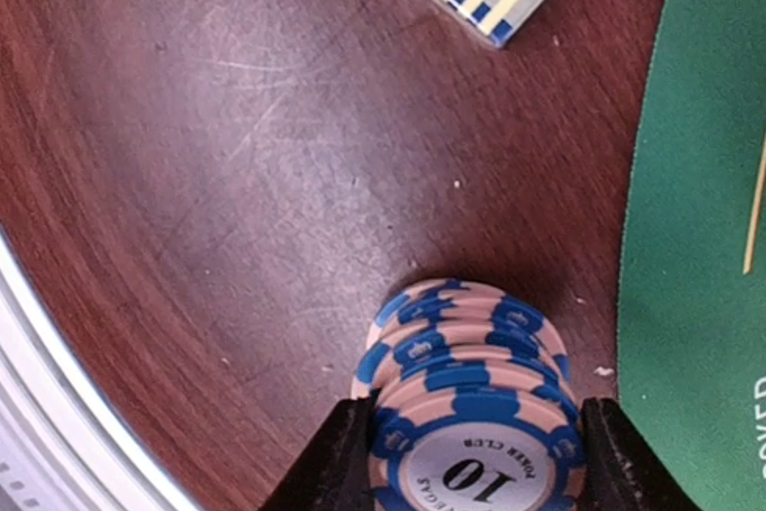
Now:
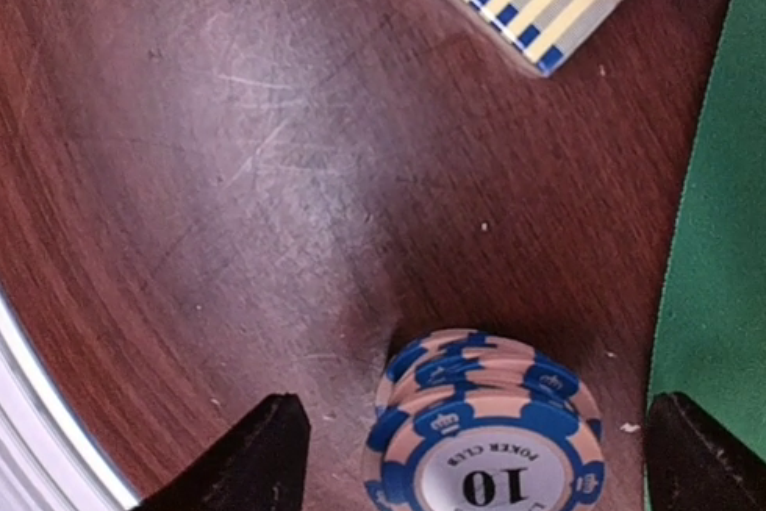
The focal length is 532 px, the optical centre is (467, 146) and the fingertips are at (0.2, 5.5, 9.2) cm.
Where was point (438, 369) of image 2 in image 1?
[418, 310]
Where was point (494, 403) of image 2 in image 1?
[464, 333]
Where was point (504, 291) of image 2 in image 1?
[477, 242]
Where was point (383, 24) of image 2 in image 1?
[360, 9]
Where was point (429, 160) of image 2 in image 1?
[405, 126]
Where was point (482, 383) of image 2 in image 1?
[453, 317]
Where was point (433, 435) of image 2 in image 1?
[413, 362]
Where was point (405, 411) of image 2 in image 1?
[389, 343]
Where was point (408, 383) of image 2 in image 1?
[392, 324]
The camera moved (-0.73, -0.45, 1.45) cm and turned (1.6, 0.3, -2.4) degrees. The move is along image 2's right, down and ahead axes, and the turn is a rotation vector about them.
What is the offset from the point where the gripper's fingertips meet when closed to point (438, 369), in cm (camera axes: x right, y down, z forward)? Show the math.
Same point in image 1: (418, 310)
Lens distortion: too large to triangulate
Depth ≈ 9.6 cm
Right of the camera ≈ -0.6 cm
Down from the camera ≈ 4.3 cm
From the fingertips = (right, down, depth) − fingertips = (-0.6, 4.3, 9.6) − (0.2, 5.5, 9.2) = (-0.8, -1.2, 0.4) cm
If I closed now, would that point be between the fingertips? maybe
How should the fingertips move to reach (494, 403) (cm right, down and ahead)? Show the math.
Same point in image 1: (464, 333)
Lens distortion: too large to triangulate
Depth ≈ 7.9 cm
Right of the camera ≈ 0.4 cm
Down from the camera ≈ 4.2 cm
From the fingertips = (right, down, depth) − fingertips = (0.4, 4.2, 7.9) − (0.2, 5.5, 9.2) = (0.2, -1.3, -1.3) cm
If I closed now, would that point be between the fingertips? maybe
